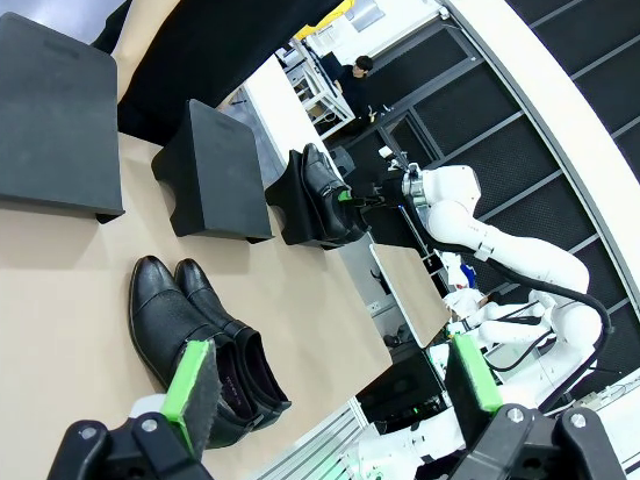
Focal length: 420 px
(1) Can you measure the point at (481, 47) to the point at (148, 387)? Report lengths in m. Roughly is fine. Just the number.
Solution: 4.88
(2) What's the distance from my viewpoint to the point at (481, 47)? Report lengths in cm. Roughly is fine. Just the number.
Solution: 421
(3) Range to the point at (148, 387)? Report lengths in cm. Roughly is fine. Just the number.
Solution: 47
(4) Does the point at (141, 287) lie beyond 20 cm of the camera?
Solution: yes
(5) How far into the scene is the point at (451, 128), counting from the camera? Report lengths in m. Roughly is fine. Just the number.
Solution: 4.51
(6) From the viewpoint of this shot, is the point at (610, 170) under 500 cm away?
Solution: yes
